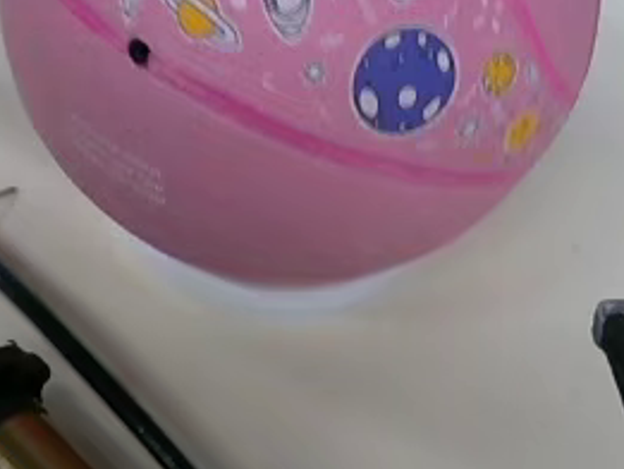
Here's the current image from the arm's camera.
Give the depth of the thin black hose at <137, 434> relative to the camera.
26 centimeters

camera to the spot at pixel <225, 175> distance pls
24 centimeters

What's the length of the vector from the spot at pixel <455, 22> to the thin black hose at <137, 434>?
14 centimeters

So how far away from us is the spot at pixel <455, 22> in this picture?
23 centimeters

Distance of the spot at pixel <218, 51> from the lens?
22 centimeters

